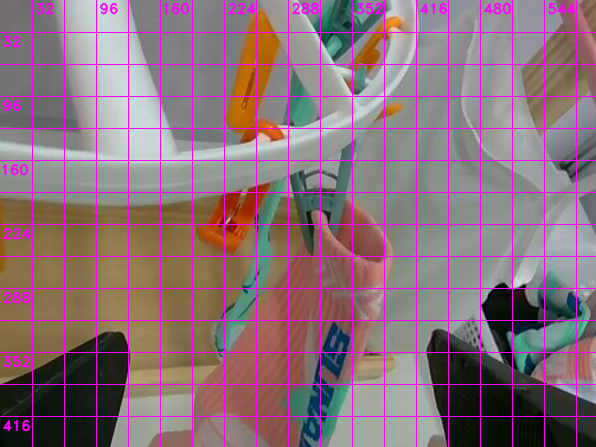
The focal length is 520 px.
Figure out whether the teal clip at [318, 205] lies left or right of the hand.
My answer: right.
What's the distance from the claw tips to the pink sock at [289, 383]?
Around 9.6 cm to the pink sock at [289, 383].
